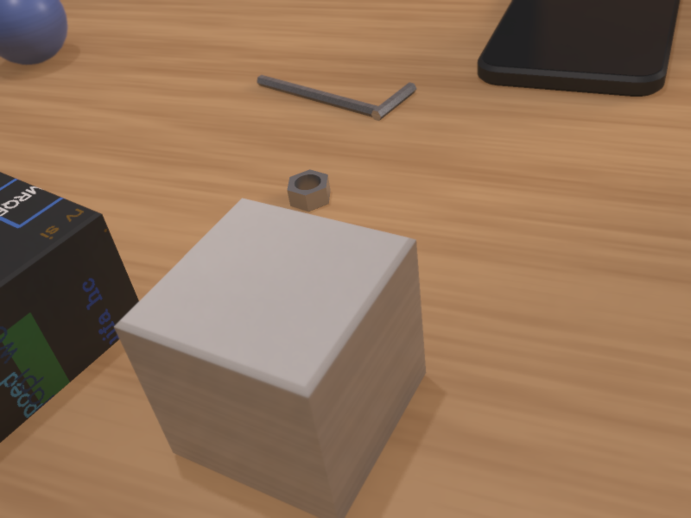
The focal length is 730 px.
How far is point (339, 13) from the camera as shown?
358 mm

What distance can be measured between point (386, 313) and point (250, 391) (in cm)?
3.2

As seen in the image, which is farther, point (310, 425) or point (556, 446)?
point (556, 446)

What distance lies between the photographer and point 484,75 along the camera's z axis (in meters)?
0.283

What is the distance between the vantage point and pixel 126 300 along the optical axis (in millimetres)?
198

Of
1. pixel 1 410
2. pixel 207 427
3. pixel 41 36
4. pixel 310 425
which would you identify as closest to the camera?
pixel 310 425

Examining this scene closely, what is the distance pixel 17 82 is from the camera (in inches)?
13.43

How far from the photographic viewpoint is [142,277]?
221mm

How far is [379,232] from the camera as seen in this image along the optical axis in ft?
0.499

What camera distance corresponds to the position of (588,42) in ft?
0.934

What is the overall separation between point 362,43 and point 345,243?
201 mm

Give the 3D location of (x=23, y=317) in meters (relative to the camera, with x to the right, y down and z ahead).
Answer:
(-0.076, 0.014, 0.172)

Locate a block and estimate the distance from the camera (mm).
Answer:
(283, 351), 130 mm

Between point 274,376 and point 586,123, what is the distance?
177 mm

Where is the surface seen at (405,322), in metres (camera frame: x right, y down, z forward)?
(0.013, 0.014, 0.157)

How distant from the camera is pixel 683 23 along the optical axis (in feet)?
1.001

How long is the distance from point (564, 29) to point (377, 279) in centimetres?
20.0

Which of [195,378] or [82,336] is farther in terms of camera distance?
[82,336]
